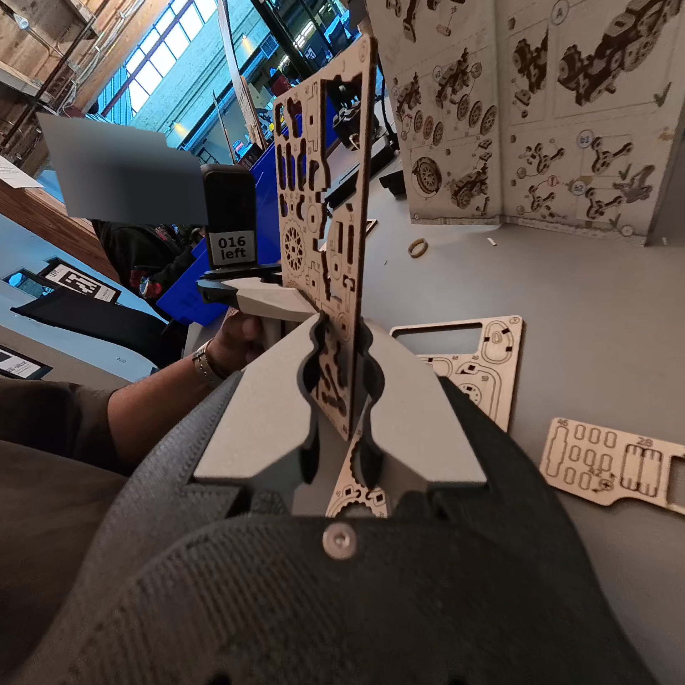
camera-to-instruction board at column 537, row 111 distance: 15.4 centimeters.
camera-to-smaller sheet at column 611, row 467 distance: 10.5 centimeters.
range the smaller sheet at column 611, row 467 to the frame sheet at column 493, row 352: 6.9 centimeters.
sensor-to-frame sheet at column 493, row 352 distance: 16.0 centimeters.
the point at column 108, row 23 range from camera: 409.5 centimeters.
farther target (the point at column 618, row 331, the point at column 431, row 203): The point at column 431, row 203.
